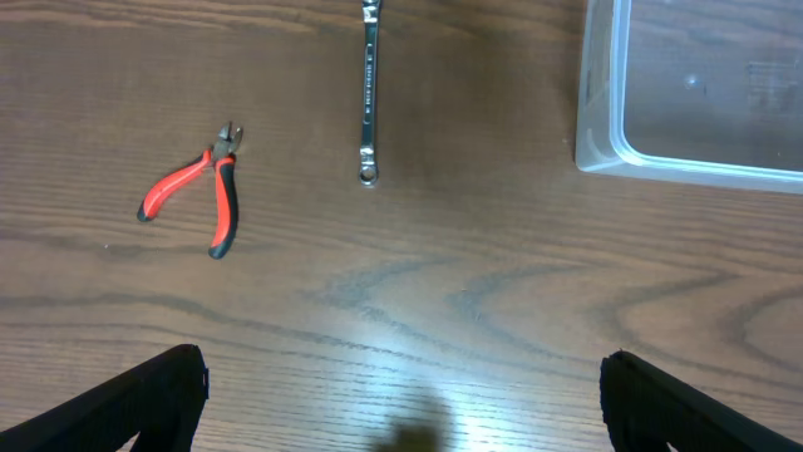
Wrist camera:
The side offset from the fingertips to the silver wrench near (369, 171) works out to twenty-eight millimetres to the left.
Distance from the claw tips to the pliers near (216, 157) is estimated at three hundred millimetres.
